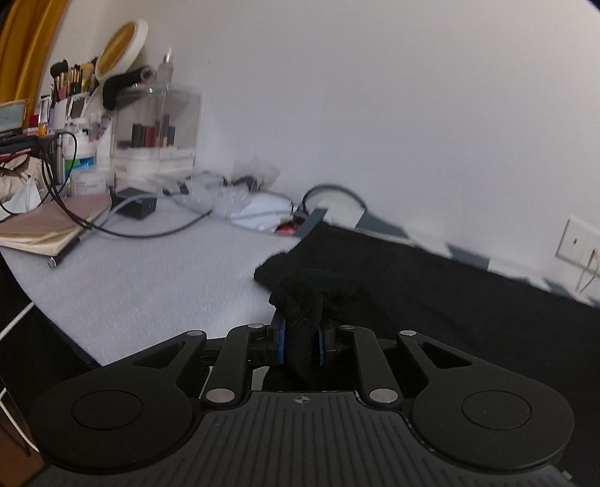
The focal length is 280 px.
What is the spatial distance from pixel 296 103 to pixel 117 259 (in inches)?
17.87

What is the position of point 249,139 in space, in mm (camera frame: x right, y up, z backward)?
(-118, 240, -586)

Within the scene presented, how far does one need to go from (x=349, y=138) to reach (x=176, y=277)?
1.392 ft

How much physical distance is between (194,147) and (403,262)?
0.544 meters

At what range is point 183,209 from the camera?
42.8 cm

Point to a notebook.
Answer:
[48,228]

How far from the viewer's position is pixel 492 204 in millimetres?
469

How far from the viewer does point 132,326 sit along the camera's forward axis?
18.1 centimetres

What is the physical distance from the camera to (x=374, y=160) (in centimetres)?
52.2

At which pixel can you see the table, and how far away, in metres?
(150, 270), 0.254 metres

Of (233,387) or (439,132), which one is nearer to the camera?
(233,387)

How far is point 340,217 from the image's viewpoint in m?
0.520

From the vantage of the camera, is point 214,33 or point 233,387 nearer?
point 233,387

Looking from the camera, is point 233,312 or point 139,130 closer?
point 233,312

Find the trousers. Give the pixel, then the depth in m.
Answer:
(431, 284), 0.336 m

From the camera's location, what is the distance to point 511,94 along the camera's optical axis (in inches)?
14.65

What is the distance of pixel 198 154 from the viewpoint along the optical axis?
637mm

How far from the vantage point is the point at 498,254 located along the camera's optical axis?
49.5 cm

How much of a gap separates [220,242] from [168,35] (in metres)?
0.663

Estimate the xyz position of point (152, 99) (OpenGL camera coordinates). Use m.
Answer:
(-0.312, 0.307, -0.462)
